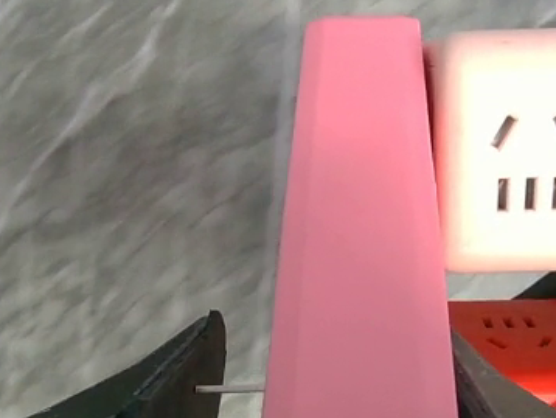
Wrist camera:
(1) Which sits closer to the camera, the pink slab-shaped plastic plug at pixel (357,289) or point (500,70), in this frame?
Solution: the pink slab-shaped plastic plug at pixel (357,289)
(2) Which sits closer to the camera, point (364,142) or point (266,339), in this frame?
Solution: point (364,142)
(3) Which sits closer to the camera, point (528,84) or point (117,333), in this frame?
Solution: point (528,84)
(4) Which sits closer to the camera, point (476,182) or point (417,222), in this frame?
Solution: point (417,222)
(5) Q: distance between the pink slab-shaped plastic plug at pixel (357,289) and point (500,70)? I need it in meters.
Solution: approximately 0.060 m
